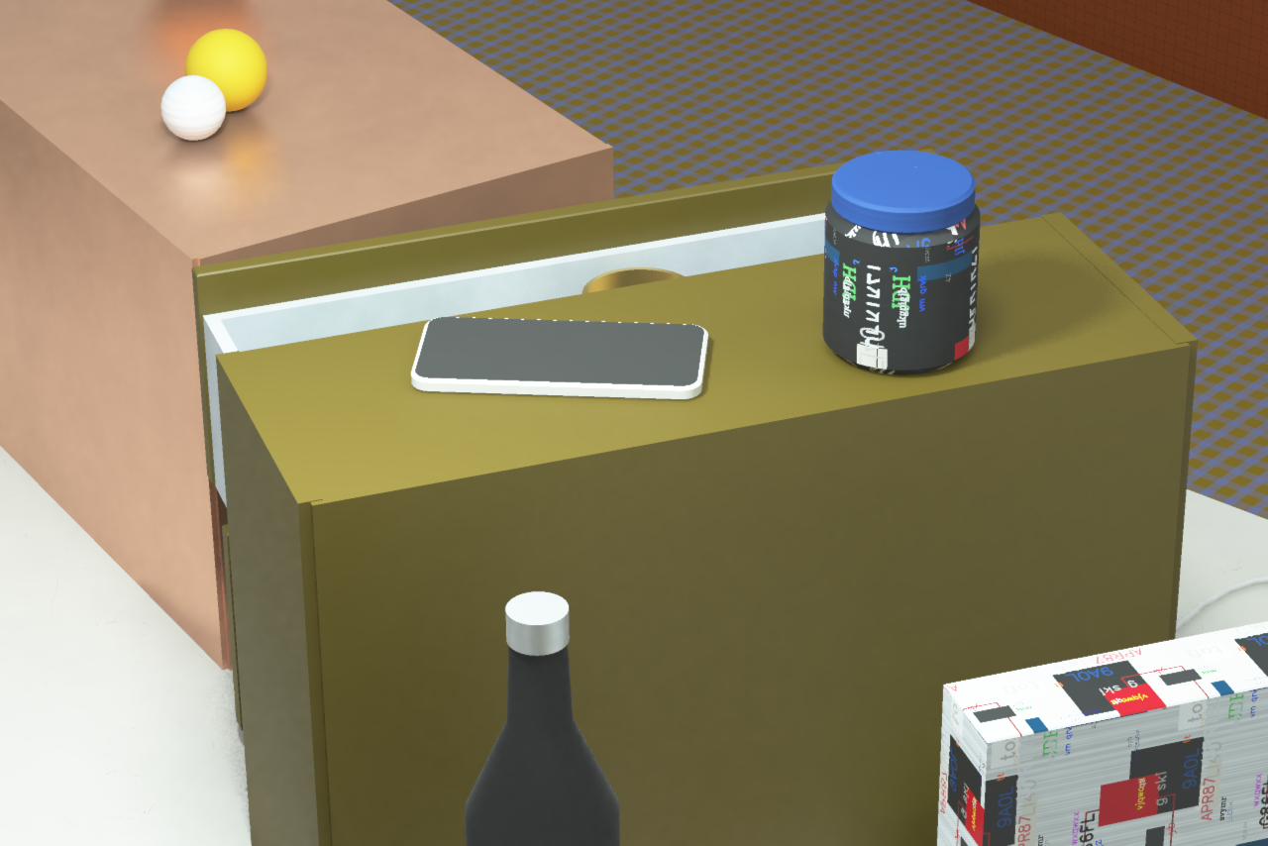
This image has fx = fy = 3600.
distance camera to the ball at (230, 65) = 2.23 m
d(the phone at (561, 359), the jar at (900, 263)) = 0.19 m
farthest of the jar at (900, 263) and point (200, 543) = Point (200, 543)
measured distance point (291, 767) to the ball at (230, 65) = 0.53 m
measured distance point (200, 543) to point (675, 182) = 2.89 m
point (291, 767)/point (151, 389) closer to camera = Point (291, 767)
